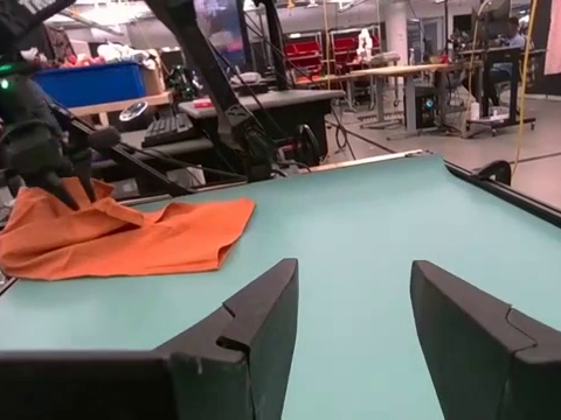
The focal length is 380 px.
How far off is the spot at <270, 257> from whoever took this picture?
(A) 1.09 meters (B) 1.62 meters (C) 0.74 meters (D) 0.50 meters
D

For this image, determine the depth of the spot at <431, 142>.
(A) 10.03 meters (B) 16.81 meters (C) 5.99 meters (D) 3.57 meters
D

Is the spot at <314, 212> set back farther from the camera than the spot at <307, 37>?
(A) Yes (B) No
B

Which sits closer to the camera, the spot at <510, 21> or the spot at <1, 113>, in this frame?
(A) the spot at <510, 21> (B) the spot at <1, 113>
B

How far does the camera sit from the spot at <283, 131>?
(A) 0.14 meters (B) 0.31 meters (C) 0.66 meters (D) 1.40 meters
D

